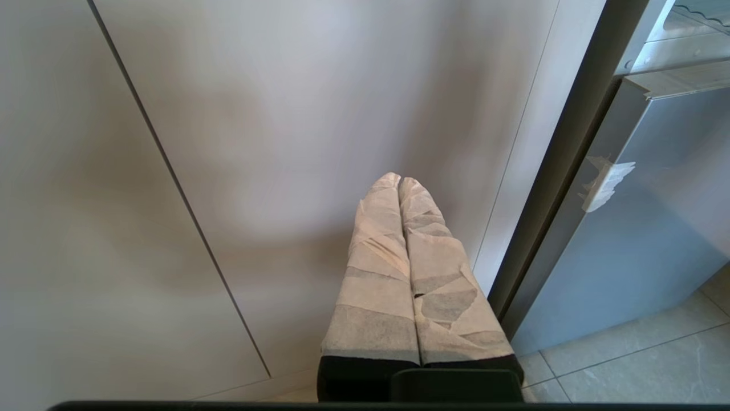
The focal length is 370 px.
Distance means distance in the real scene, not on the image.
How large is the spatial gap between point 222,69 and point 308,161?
0.144 m

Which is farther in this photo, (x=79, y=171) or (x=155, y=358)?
(x=155, y=358)

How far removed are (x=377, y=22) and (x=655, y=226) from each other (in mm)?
642

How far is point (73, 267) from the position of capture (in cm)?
46.1

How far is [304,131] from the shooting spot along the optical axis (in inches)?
16.76

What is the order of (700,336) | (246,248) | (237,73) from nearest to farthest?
(237,73) → (246,248) → (700,336)

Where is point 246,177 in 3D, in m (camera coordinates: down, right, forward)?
(-0.040, -0.141, 0.446)

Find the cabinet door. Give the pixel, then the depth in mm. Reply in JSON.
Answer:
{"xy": [319, 114], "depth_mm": 416}

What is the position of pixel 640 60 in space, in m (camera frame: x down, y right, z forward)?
(-0.197, 0.360, 0.483)

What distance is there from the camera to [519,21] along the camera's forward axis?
1.357 feet

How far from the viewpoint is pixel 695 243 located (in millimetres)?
791

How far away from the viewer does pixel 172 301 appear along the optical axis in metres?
0.562

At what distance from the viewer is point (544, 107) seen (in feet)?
1.693

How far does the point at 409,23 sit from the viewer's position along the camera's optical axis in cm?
37.5

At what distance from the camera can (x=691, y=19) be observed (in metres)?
0.477

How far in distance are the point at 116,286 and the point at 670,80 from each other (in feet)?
2.540

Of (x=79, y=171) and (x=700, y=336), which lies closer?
(x=79, y=171)
